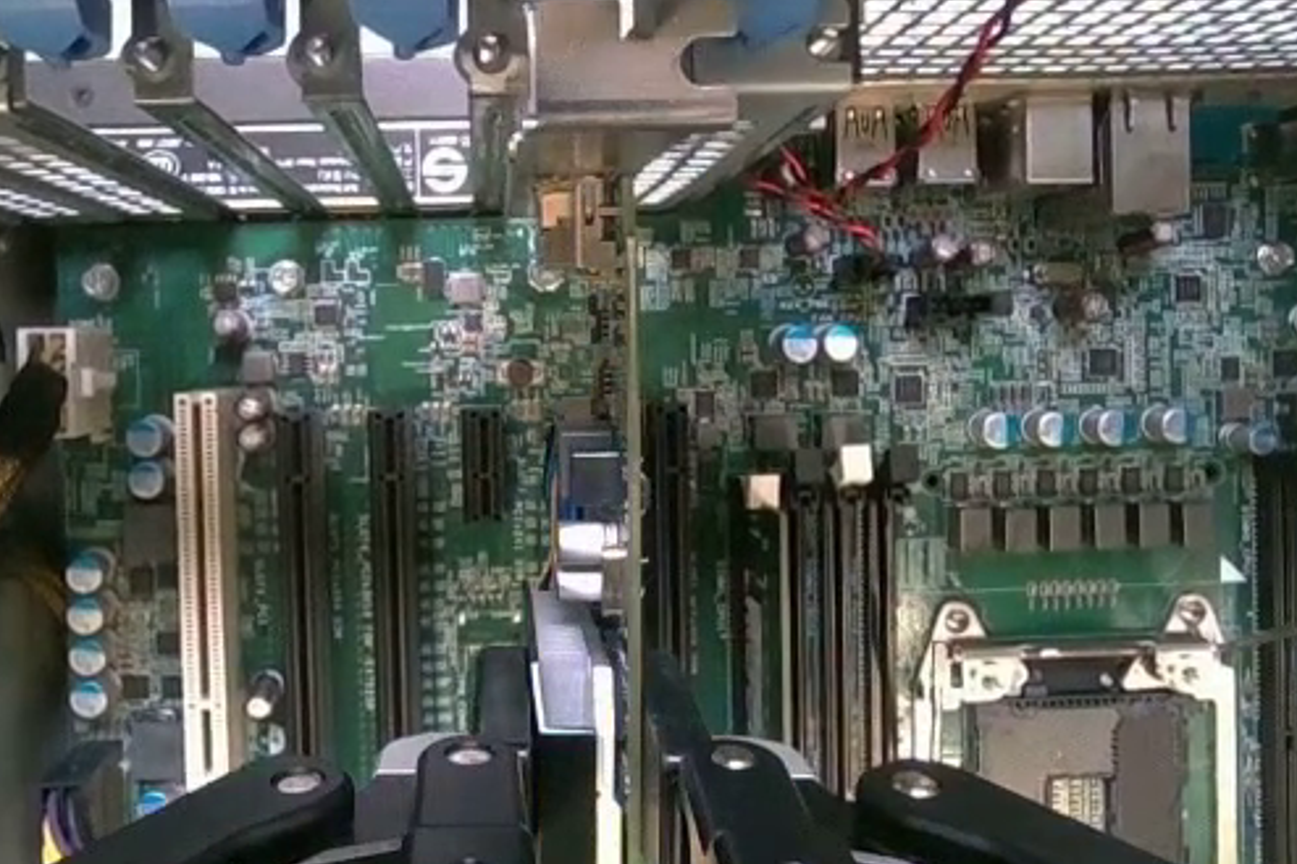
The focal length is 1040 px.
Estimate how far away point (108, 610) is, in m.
0.23
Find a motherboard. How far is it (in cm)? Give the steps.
Pixel: (964, 445)
Opposite edges: (66, 497), (1266, 497)
Size in pixels = 1266 - 66 = 1200 px
True size ~ 27.7 cm
Depth = focal length * true size / size in pixels = 1040 * 27.7 / 1200 = 24.0 cm
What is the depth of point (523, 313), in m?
0.23
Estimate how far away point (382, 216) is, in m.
0.23
